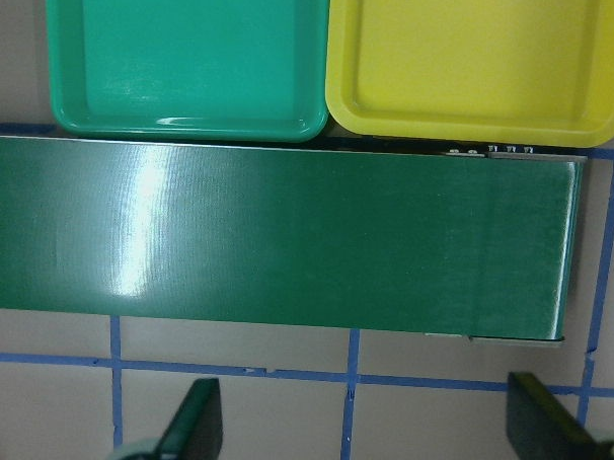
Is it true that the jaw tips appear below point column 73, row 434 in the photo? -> no
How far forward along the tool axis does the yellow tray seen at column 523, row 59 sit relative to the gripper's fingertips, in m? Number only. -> 0.289
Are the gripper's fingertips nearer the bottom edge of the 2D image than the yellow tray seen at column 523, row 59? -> yes
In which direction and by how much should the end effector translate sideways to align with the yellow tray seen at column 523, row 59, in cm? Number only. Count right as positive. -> 16.6
